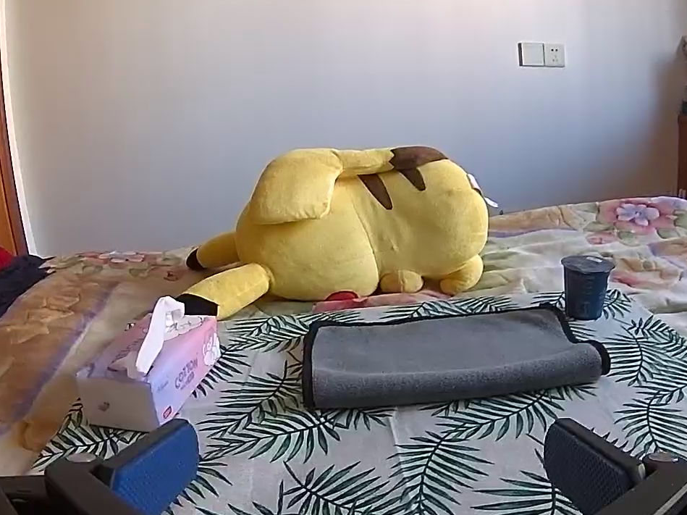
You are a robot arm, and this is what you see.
(1) how wide would u say the yellow plush toy is
In cm, please. Use a full sentence.
Solution: The real-world width of the yellow plush toy is close to 22.6 centimetres.
(2) Given the dark blue cup and the tissue box, return the one farther from the camera. Use a full sentence.
Solution: Seen from the camera, of the dark blue cup and the tissue box the further one is the dark blue cup.
(3) distance the tissue box at (152, 372) and the grey towel at (446, 357)
In cm, please. Use a full sentence.
Solution: The distance of the tissue box from the grey towel is about 28.6 centimetres.
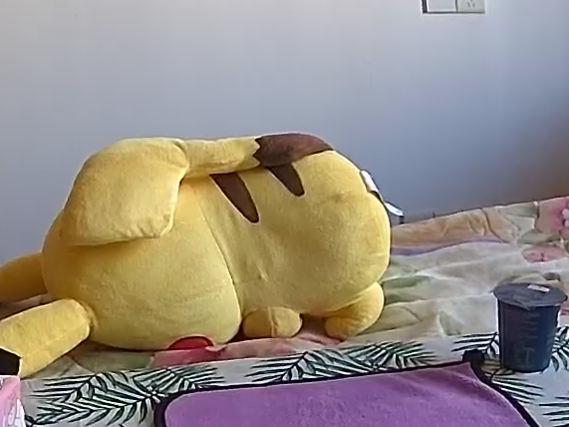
(4) Given the yellow plush toy and the dark blue cup, return the one farther from the camera. Use a full sentence.
Solution: Seen from the camera, of the yellow plush toy and the dark blue cup the further one is the yellow plush toy.
(5) distance the yellow plush toy at (217, 242) and the dark blue cup at (527, 326)
In cm, please. Use a full sentence.
Solution: The distance of the yellow plush toy from the dark blue cup is about 33.5 centimetres.
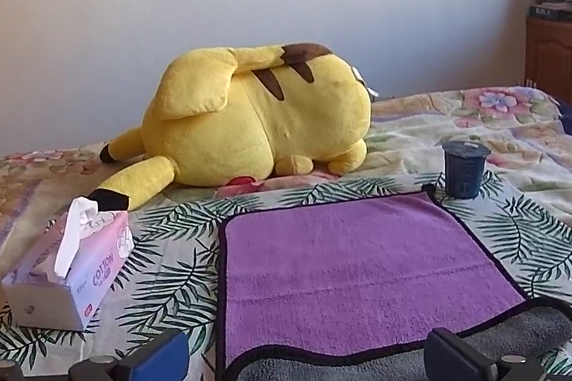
(6) Given the tissue box and the yellow plush toy, return the one farther from the camera. Use a full sentence.
Solution: Seen from the camera, of the tissue box and the yellow plush toy the further one is the yellow plush toy.
(7) distance the tissue box at (72, 278) and the dark blue cup at (465, 169)
In cm, please. Use a full sentence.
Solution: The distance of the tissue box from the dark blue cup is about 48.9 centimetres.
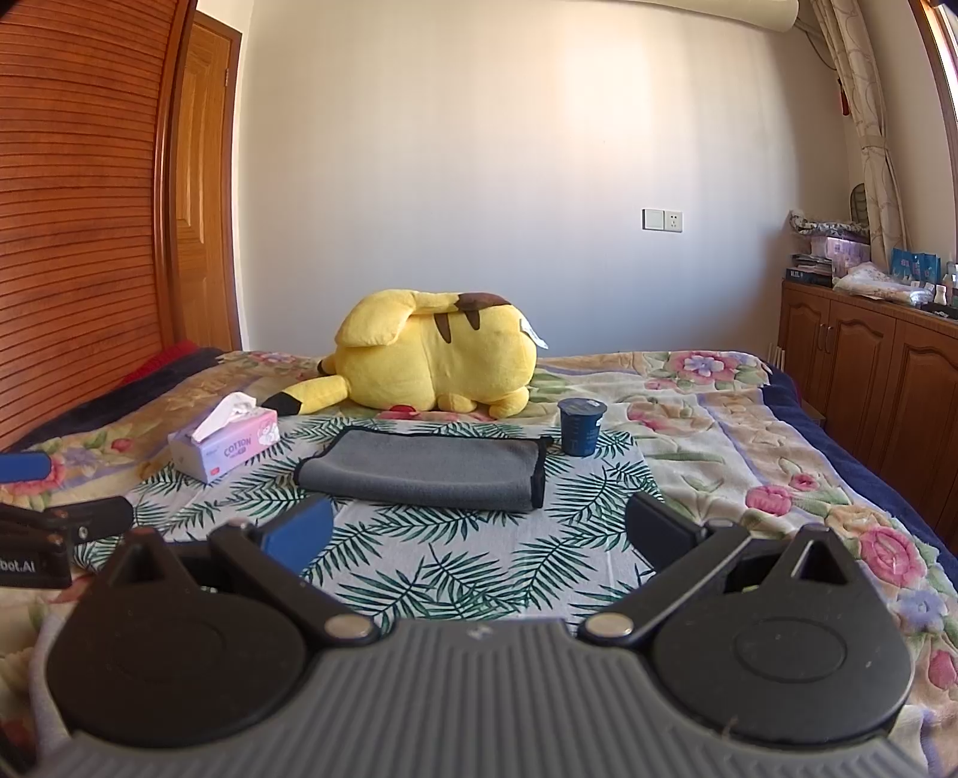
(8) Given the palm-leaf cloth and the cup, return the one farther from the camera. Use a full sentence.
Solution: Seen from the camera, of the palm-leaf cloth and the cup the further one is the cup.
(9) distance the tissue box at (225, 446) and the palm-leaf cloth at (467, 575)
In cm, please. Use a full sentence.
Solution: The distance of the tissue box from the palm-leaf cloth is about 37.5 centimetres.
